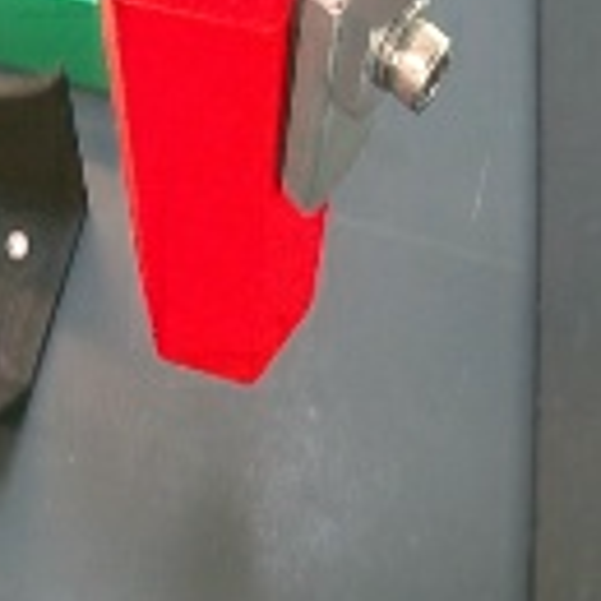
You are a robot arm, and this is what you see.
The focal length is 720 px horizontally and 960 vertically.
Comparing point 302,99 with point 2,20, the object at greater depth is point 2,20.
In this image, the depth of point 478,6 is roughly sixteen inches.
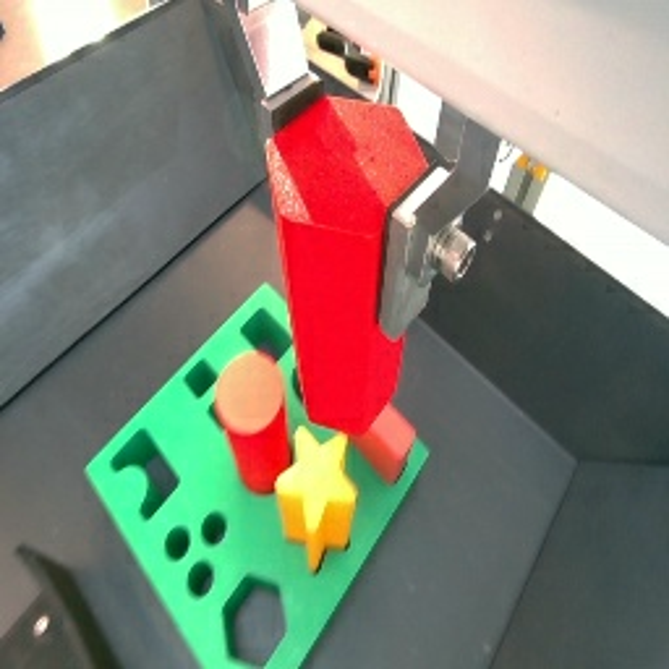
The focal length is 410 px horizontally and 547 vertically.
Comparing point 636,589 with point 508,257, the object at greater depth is point 508,257.
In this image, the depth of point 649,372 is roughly fourteen inches.
